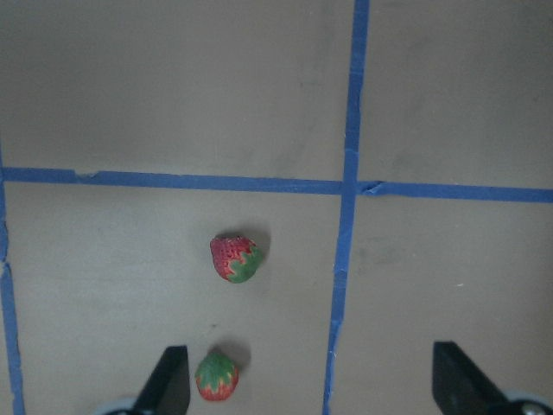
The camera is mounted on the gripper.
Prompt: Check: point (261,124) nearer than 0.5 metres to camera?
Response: yes

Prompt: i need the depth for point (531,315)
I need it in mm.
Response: Estimated at 309 millimetres.

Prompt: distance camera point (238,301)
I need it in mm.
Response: I'd say 301 millimetres.

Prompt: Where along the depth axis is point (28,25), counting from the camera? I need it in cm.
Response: I'd say 25.4 centimetres.

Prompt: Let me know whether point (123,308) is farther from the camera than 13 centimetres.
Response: yes

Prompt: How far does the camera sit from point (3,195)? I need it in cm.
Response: Around 27.8 centimetres.

